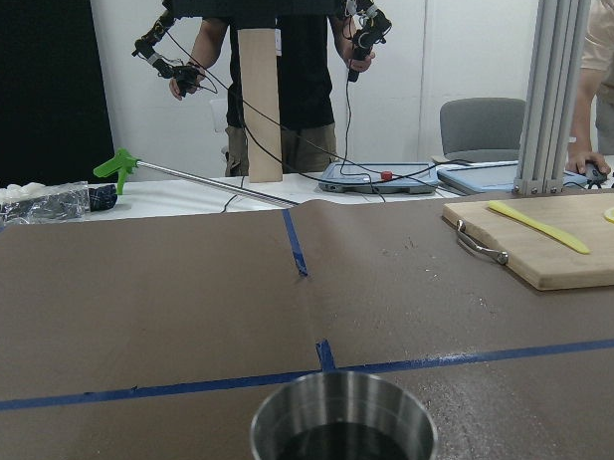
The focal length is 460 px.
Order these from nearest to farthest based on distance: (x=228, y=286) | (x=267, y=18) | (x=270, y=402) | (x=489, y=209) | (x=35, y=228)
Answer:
(x=270, y=402) < (x=228, y=286) < (x=489, y=209) < (x=35, y=228) < (x=267, y=18)

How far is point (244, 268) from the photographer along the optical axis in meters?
0.500

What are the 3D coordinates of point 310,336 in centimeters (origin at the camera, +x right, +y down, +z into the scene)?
(0.3, 8.6, 37.3)

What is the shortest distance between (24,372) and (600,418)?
390 millimetres

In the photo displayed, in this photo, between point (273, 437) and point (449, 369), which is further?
point (449, 369)

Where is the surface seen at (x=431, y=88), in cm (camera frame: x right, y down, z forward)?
(69.5, -79.2, 259.6)

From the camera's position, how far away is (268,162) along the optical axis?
1.273 metres

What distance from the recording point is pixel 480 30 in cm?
253.0

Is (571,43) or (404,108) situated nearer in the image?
(571,43)

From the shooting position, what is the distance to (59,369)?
13.38 inches

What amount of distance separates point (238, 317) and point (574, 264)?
322mm

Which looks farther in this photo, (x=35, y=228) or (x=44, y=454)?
(x=35, y=228)

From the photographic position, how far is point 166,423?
28.5 cm

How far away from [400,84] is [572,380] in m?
2.462

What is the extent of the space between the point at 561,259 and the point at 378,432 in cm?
39.2

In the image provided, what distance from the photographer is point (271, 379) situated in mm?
321

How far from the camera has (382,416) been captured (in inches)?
5.46

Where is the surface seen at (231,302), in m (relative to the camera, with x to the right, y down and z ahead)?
(-0.070, 0.067, 0.429)

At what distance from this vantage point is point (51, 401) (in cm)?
30.6

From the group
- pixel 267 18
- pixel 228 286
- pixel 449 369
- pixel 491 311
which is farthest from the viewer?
pixel 267 18

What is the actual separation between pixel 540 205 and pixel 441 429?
44.5cm

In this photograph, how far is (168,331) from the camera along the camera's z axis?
1.265ft

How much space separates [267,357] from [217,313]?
3.37 inches
